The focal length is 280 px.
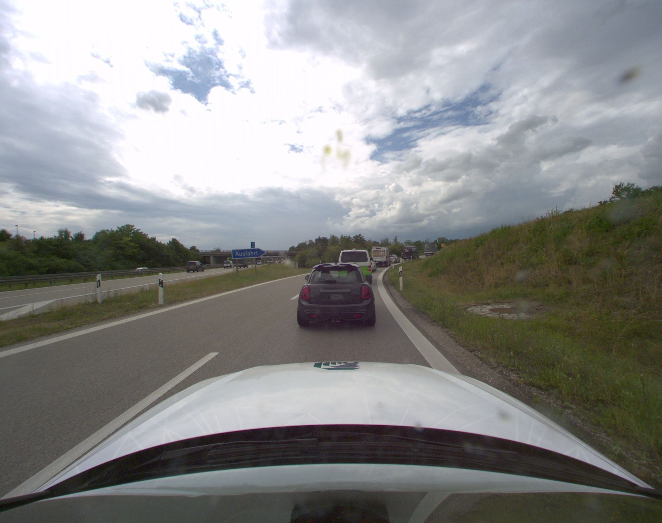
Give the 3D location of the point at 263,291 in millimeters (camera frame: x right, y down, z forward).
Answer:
(-3196, 1378, 13019)

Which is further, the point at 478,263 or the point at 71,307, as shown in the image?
the point at 478,263

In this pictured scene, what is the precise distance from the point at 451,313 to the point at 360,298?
295 centimetres

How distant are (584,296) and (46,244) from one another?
70599 mm

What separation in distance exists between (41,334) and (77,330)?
1.83ft

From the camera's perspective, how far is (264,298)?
35.5 ft

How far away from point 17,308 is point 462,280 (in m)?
18.2

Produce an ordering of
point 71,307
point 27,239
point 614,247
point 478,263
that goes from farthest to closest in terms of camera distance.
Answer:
point 27,239 > point 478,263 > point 71,307 > point 614,247

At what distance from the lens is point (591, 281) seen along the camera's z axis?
7.17 metres

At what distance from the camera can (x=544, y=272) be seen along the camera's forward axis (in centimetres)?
916

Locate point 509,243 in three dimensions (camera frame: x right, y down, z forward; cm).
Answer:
(895, -88, 1378)

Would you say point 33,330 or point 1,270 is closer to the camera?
point 33,330

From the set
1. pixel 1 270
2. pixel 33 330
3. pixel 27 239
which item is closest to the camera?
pixel 33 330

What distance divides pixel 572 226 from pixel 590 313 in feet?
22.6

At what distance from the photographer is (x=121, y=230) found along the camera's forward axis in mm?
70540

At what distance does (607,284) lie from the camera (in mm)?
6731

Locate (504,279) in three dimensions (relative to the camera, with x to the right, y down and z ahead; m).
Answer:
(6.46, 0.66, 10.22)

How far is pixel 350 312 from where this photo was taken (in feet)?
18.9

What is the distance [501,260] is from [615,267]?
6110 mm

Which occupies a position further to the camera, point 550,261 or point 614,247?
point 550,261

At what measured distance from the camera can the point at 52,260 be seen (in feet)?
155

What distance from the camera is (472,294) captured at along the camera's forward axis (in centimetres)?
1035

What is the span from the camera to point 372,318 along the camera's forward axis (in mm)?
5961
